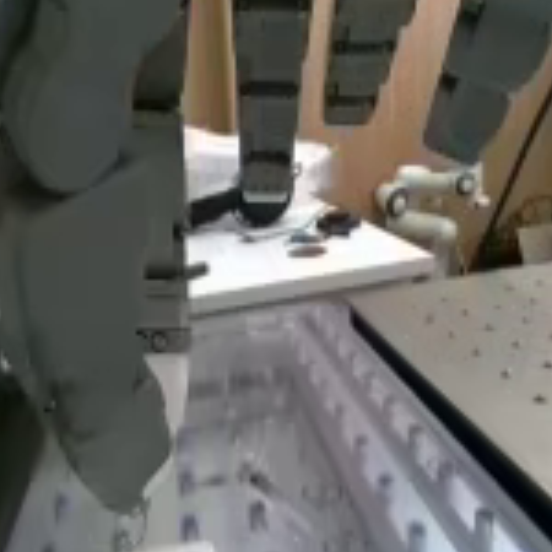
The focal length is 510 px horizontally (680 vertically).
the surface at (x=373, y=163) camera depth - 2659 mm.
farther of the surface at (x=215, y=391) and the surface at (x=428, y=314) - The surface at (x=428, y=314).
the surface at (x=119, y=550) distance from lens - 166 mm.
the surface at (x=182, y=531) z-depth - 174 mm.
depth of the surface at (x=380, y=160) - 2671 mm.
